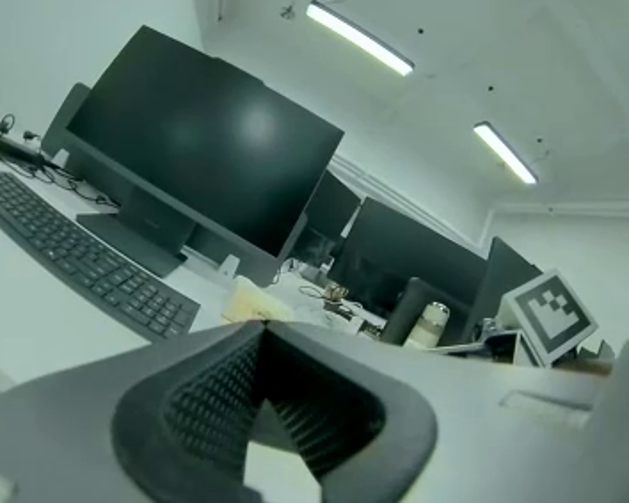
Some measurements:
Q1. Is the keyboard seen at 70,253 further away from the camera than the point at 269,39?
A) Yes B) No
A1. B)

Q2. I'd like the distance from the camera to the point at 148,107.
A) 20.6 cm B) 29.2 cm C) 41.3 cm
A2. C)

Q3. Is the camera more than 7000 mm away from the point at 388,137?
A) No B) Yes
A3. A)

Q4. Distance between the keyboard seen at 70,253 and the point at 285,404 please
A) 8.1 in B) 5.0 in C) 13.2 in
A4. C)

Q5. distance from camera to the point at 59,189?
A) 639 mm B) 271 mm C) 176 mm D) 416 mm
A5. D)

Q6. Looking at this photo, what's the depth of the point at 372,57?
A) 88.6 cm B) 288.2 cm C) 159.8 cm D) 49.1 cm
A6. B)

